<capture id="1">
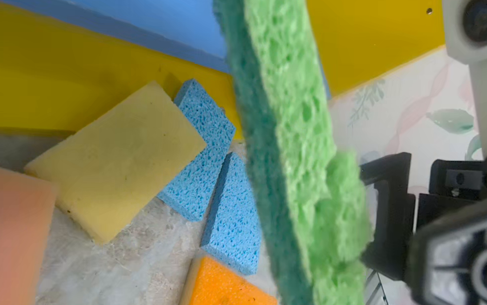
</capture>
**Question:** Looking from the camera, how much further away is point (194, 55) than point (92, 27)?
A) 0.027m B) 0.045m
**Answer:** B)

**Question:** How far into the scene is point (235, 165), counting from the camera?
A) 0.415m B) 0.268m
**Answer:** A)

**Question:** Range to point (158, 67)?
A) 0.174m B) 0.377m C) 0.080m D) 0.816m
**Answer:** B)

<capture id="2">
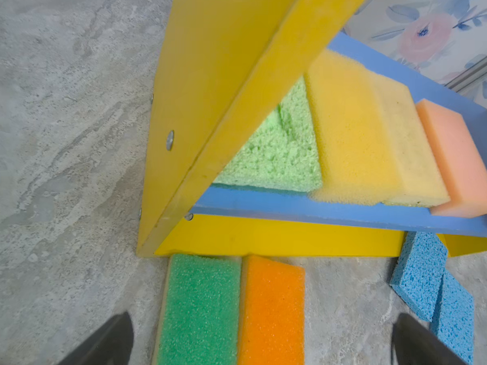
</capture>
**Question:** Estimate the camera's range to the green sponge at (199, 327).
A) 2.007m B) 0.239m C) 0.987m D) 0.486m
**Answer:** B)

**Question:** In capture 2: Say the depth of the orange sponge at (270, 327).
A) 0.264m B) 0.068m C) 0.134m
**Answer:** A)

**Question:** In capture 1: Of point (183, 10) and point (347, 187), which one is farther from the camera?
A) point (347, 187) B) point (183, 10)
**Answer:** B)

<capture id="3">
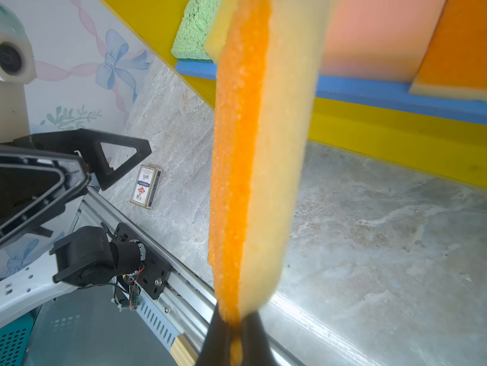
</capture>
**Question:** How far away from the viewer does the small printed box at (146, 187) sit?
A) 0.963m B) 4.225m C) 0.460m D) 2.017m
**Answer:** C)

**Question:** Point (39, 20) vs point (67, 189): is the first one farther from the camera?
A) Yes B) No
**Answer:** A)

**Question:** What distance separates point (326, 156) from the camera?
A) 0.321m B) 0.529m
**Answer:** A)

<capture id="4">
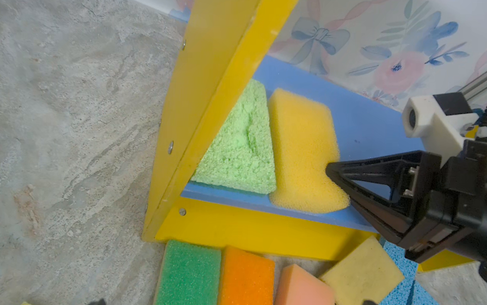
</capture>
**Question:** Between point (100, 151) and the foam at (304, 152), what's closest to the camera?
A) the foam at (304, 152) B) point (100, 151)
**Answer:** A)

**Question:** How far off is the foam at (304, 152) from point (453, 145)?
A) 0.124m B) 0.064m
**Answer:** A)

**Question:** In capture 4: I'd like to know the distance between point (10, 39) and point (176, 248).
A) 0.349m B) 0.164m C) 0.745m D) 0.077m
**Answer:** A)

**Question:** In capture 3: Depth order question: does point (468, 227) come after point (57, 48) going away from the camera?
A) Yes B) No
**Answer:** B)

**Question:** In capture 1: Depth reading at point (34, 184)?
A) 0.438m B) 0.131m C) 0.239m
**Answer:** C)

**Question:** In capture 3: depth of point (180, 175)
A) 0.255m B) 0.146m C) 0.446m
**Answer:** C)

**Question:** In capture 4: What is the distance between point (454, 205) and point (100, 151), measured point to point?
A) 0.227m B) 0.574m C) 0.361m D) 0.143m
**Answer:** C)

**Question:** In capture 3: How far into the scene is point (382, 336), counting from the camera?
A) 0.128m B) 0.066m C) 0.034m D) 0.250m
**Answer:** D)

